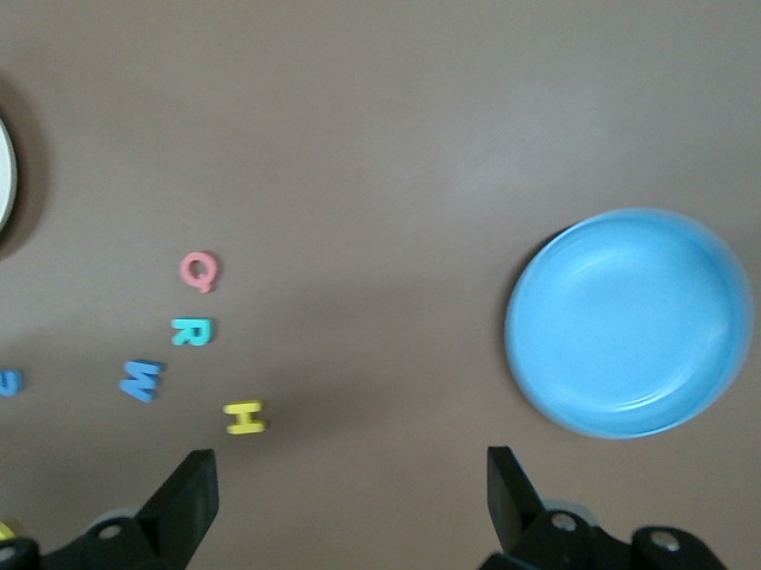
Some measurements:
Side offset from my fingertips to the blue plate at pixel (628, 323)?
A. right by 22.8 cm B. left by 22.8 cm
A.
